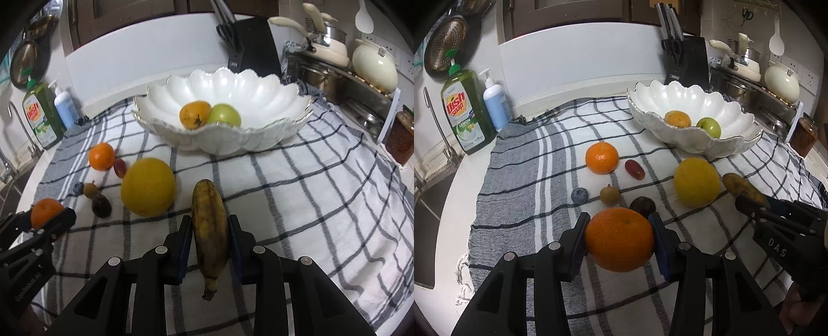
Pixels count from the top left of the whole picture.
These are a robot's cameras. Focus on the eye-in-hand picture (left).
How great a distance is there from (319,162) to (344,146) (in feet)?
0.29

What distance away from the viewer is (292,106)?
227 mm

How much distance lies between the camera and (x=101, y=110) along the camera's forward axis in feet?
1.32

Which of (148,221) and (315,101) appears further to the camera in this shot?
(315,101)

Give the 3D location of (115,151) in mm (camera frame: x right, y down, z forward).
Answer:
(-162, -45, 242)

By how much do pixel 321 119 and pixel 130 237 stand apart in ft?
1.31

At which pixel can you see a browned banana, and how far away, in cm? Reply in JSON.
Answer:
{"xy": [211, 227], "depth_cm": 9.8}

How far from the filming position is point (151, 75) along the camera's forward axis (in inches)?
15.78

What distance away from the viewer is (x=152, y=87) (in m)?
0.26

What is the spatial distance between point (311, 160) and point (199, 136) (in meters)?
0.17

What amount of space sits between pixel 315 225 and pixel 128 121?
0.38m

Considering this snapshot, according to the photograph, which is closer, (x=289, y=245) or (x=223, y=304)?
(x=223, y=304)

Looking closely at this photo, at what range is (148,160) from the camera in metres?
0.15

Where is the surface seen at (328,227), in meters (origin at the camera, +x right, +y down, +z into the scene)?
(0.129, 0.054, 0.132)

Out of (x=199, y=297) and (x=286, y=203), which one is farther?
(x=286, y=203)

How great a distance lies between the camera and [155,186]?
0.434 feet

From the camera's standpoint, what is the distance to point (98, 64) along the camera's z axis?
0.30m

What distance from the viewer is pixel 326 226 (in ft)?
0.44
